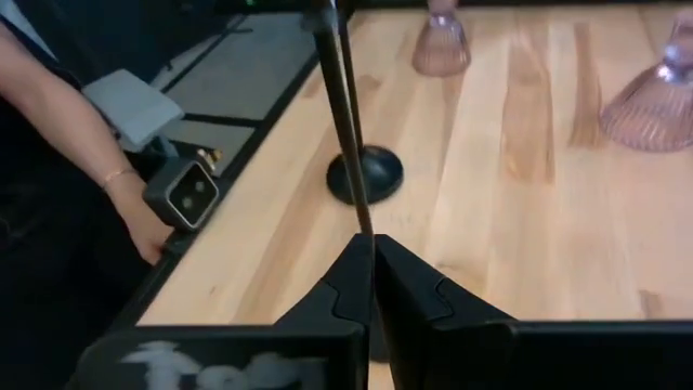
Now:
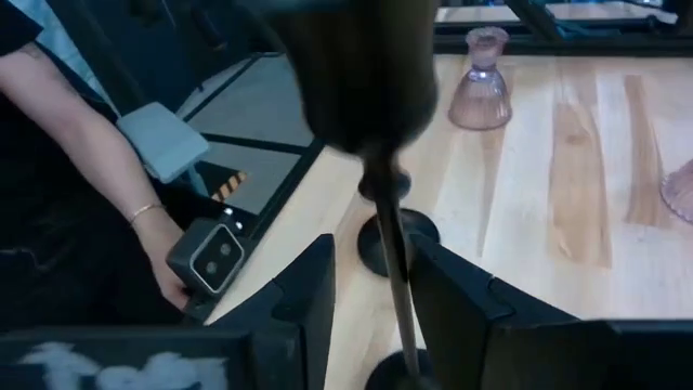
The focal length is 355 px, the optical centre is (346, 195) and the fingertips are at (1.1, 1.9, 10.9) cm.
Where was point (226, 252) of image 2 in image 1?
[201, 189]
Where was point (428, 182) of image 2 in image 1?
[393, 124]
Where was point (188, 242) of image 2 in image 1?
[163, 177]
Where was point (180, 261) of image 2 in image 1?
[155, 193]
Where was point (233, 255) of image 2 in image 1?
[208, 192]
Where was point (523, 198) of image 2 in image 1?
[479, 131]
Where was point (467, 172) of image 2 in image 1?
[428, 113]
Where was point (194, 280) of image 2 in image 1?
[171, 212]
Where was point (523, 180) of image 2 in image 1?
[480, 116]
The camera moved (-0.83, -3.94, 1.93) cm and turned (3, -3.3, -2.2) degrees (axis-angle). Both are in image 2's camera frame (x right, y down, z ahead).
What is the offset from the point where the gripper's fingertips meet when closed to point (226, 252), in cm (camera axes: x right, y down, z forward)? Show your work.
Same point in image 1: (201, 189)
Lens distortion: small
With the camera's turn undone = (201, 189) rotated by (-3, 3.3, 2.2) degrees = (224, 202)
Shift in y = 202 - 252 = -50 px
Pixels from centre = 202 - 195 = 7 px
Depth = (focal length · move down - pixels from centre · move ahead) / shift = (355 · (-3.94) - 7 · 1.93) / (-50) = (-1398.7 - 13.51) / (-50) = -1412.21 / (-50) = 28.2 cm
Right of the camera = (x - centre x) · depth / focal length = (226 - 346) · 28.2 / 355 = -9.5 cm
Down from the camera = (y - centre y) · depth / focal length = (252 - 195) · 28.2 / 355 = 4.5 cm
From the fingertips = (right, down, depth) - fingertips = (-9.5, 4.5, 28.2) - (1.1, 1.9, 10.9) = (-10.6, 2.6, 17.3) cm
Is that point where the fingertips would close? no
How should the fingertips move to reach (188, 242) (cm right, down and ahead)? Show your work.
Same point in image 1: (163, 177)
Lens distortion: small
With the camera's turn undone = (163, 177) rotated by (-3, 3.3, 2.2) degrees = (189, 189)
Shift in y = 189 - 242 = -53 px
Pixels from centre = 189 - 195 = -6 px
Depth = (focal length · move down - pixels from centre · move ahead) / shift = (355 · (-3.94) - (-6) · 1.93) / (-53) = (-1398.7 - (-11.58)) / (-53) = -1387.12 / (-53) = 26.2 cm
Right of the camera = (x - centre x) · depth / focal length = (188 - 346) · 26.2 / 355 = -11.7 cm
Down from the camera = (y - centre y) · depth / focal length = (242 - 195) · 26.2 / 355 = 3.5 cm
From the fingertips = (right, down, depth) - fingertips = (-11.7, 3.5, 26.2) - (1.1, 1.9, 10.9) = (-12.8, 1.6, 15.3) cm
Is that point where the fingertips would close? no
